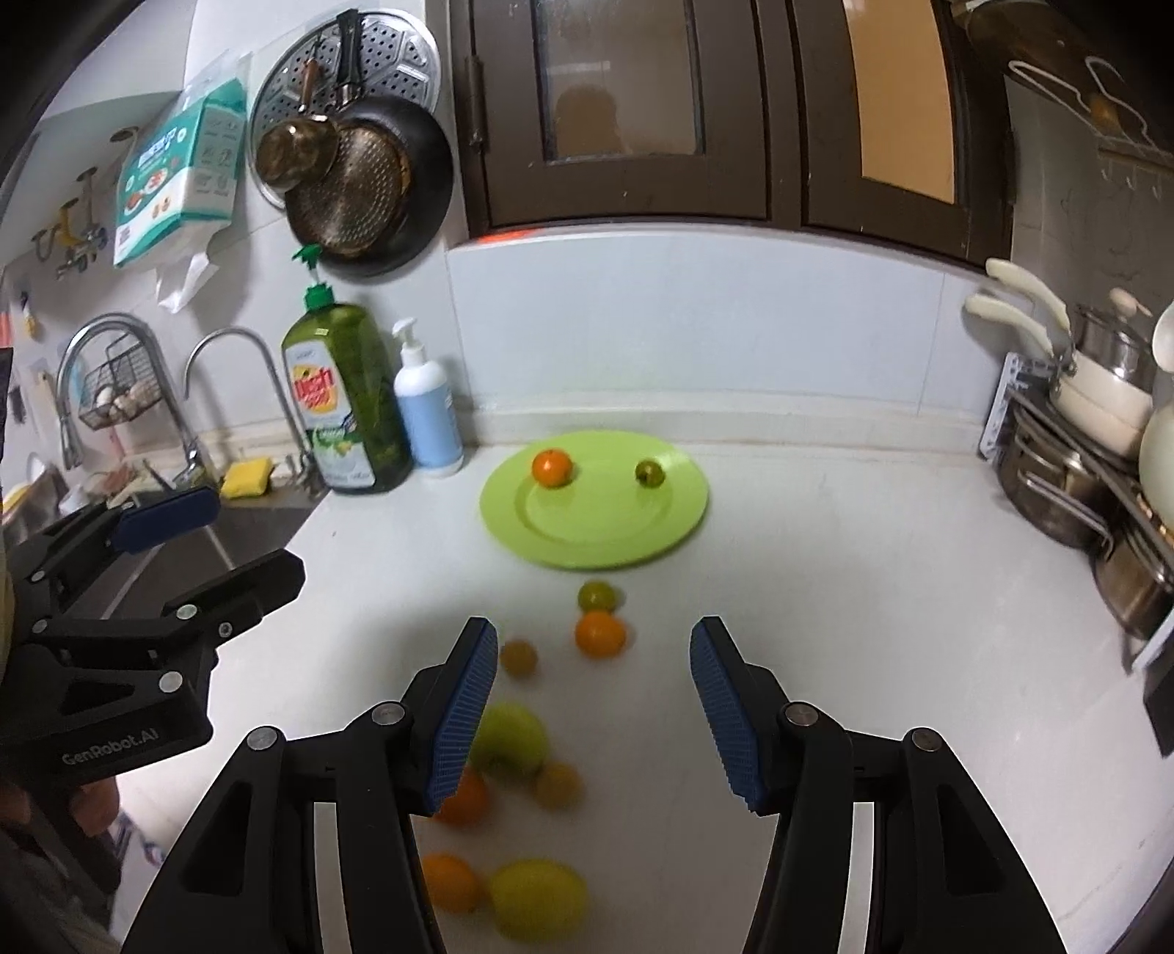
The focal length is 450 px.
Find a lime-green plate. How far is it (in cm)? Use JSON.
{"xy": [661, 529], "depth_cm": 39.5}
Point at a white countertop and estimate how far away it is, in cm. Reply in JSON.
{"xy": [844, 588], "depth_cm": 33.7}
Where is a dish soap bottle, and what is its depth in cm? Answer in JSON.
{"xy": [353, 397], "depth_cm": 42.2}
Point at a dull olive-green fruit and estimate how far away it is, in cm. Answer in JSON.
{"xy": [650, 472], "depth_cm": 44.7}
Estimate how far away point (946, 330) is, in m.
0.408
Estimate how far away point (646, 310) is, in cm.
46.3
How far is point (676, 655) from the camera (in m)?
0.306
